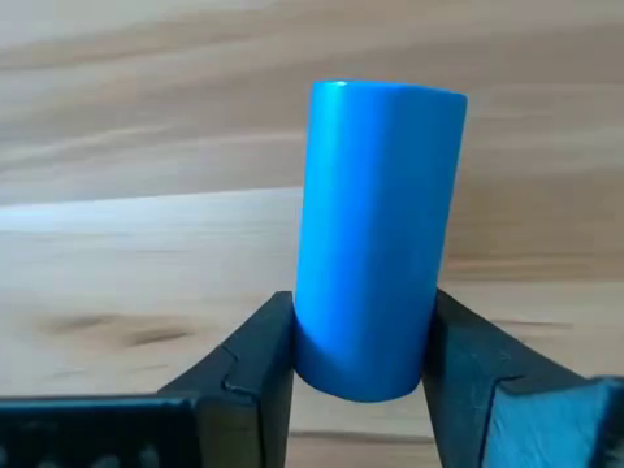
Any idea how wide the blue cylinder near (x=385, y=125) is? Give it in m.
The width of the blue cylinder near (x=385, y=125) is 0.027m.
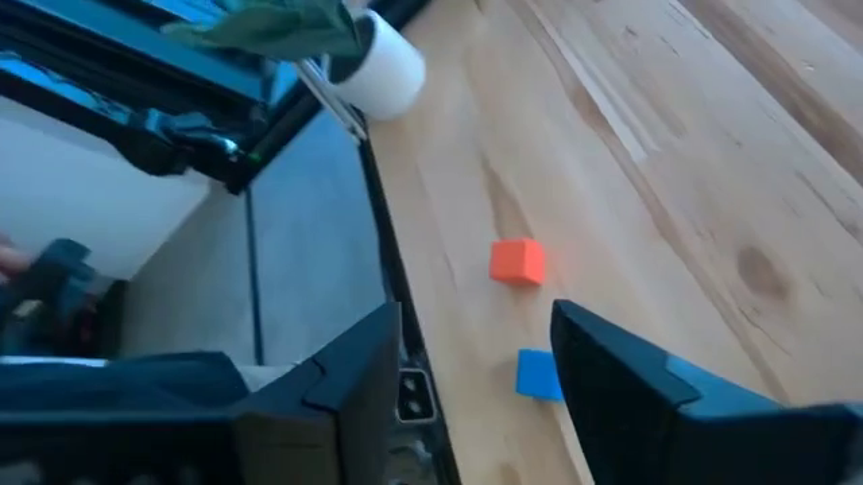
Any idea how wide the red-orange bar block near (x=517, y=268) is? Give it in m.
The width of the red-orange bar block near (x=517, y=268) is 0.041m.
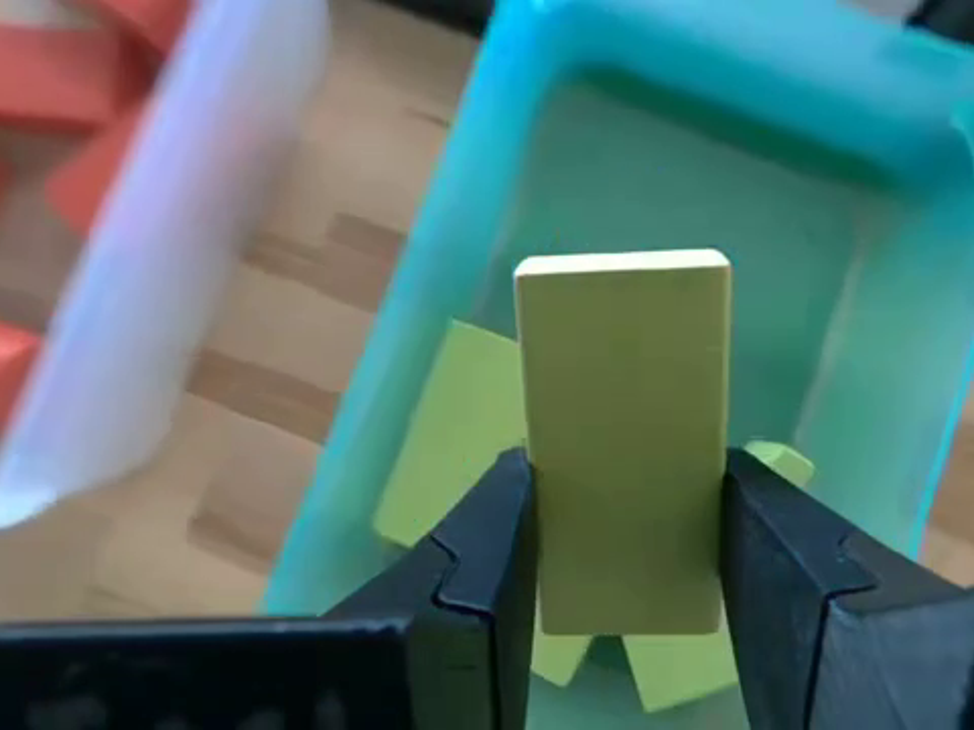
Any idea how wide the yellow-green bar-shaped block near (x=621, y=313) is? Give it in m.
The width of the yellow-green bar-shaped block near (x=621, y=313) is 0.029m.
